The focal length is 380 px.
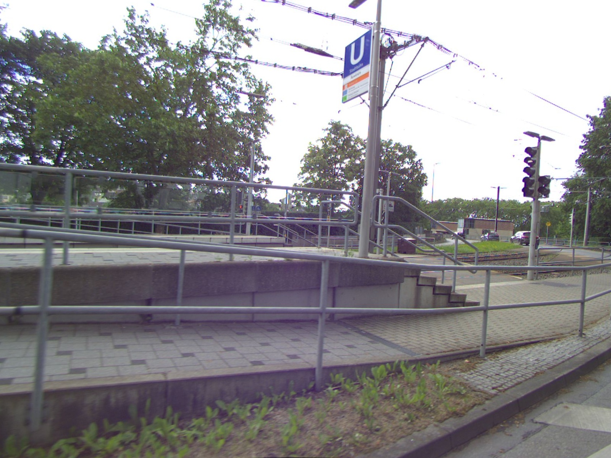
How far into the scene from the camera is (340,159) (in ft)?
124

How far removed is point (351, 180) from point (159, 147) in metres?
26.3

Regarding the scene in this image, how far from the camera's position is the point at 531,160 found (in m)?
11.1

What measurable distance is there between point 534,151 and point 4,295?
41.3ft

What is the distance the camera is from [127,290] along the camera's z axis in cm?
375

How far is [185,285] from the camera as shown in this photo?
4.06 m

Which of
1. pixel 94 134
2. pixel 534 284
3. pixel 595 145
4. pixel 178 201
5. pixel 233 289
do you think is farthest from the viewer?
pixel 595 145

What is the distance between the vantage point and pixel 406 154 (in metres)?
39.4

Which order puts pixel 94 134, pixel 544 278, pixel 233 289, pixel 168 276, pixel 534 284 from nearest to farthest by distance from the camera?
pixel 168 276 < pixel 233 289 < pixel 534 284 < pixel 544 278 < pixel 94 134

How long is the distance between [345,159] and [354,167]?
1381mm

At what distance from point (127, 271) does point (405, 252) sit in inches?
702

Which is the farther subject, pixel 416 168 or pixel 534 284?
pixel 416 168

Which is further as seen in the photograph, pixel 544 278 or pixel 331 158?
pixel 331 158

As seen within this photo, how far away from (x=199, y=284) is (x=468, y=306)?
15.7ft

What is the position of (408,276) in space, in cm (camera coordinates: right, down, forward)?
(159, 70, 586)

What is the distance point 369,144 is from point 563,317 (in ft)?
13.4

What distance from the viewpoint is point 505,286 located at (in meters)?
9.00

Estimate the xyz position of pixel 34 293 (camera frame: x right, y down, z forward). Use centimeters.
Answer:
(-247, 57, 336)

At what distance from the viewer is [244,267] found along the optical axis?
436 cm

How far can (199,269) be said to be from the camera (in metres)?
4.13

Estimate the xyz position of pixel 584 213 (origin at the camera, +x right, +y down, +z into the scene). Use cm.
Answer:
(4164, -230, 5733)

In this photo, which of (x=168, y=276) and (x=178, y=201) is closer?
(x=168, y=276)

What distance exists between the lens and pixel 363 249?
555 centimetres
